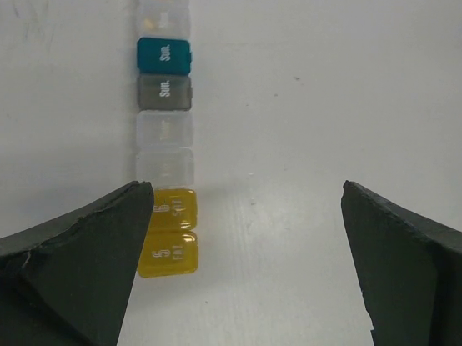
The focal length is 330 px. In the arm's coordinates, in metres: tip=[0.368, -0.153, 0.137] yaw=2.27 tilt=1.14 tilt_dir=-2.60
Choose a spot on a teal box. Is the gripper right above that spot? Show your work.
Teal box: pixel (159, 56)
Where the gripper would land: (201, 204)
Gap right in the image ≈ -0.040 m
Gap up in the image ≈ 0.106 m
Image right, in the arm's axes = (cos(yaw), sin(yaw)) = (cos(2.27), sin(2.27)) = (-0.644, 0.765)
Image up, in the arm's axes = (-sin(yaw), cos(yaw)) = (-0.765, -0.644)
Move = gap right × image right + gap up × image up = -0.040 × (-0.644, 0.765) + 0.106 × (-0.765, -0.644) = (-0.055, -0.099) m
Target = tip + move = (0.368, -0.153) + (-0.055, -0.099) = (0.313, -0.252) m
Length of the move = √((-0.055)² + (-0.099)²) = 0.113 m
Lined up (within 0.02 m)? 0.113 ≥ 0.02, so no
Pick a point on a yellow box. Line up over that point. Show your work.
Yellow box: pixel (169, 253)
Where the gripper would land: (201, 204)
Gap right in the image ≈ -0.024 m
Gap up in the image ≈ -0.035 m
Image right, in the arm's axes = (cos(yaw), sin(yaw)) = (cos(2.27), sin(2.27)) = (-0.644, 0.765)
Image up, in the arm's axes = (-sin(yaw), cos(yaw)) = (-0.765, -0.644)
Move = gap right × image right + gap up × image up = -0.024 × (-0.644, 0.765) + (-0.035) × (-0.765, -0.644) = (0.042, 0.004) m
Target = tip + move = (0.368, -0.153) + (0.042, 0.004) = (0.410, -0.149) m
Length of the move = √(0.042² + 0.004²) = 0.042 m
Lined up to begin with (within 0.02 m)? 0.042 ≥ 0.02, so no
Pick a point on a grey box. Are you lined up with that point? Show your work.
Grey box: pixel (162, 92)
Where the gripper would land: (201, 204)
Gap right in the image ≈ -0.036 m
Gap up in the image ≈ 0.079 m
Image right, in the arm's axes = (cos(yaw), sin(yaw)) = (cos(2.27), sin(2.27)) = (-0.644, 0.765)
Image up, in the arm's axes = (-sin(yaw), cos(yaw)) = (-0.765, -0.644)
Move = gap right × image right + gap up × image up = -0.036 × (-0.644, 0.765) + 0.079 × (-0.765, -0.644) = (-0.037, -0.078) m
Target = tip + move = (0.368, -0.153) + (-0.037, -0.078) = (0.331, -0.231) m
Length of the move = √((-0.037)² + (-0.078)²) = 0.086 m
Lined up (within 0.02 m)? 0.086 ≥ 0.02, so no
